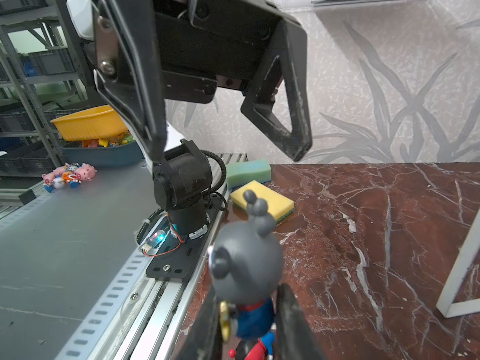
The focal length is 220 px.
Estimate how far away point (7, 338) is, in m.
0.277
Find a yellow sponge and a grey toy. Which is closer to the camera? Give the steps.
Yellow sponge: pixel (280, 205), depth ≈ 41.6 cm
Grey toy: pixel (245, 252), depth ≈ 7.6 cm
Compare the depths: 7.6 < 41.6
Closer: grey toy
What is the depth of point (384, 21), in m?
0.491
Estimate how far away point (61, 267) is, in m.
0.366
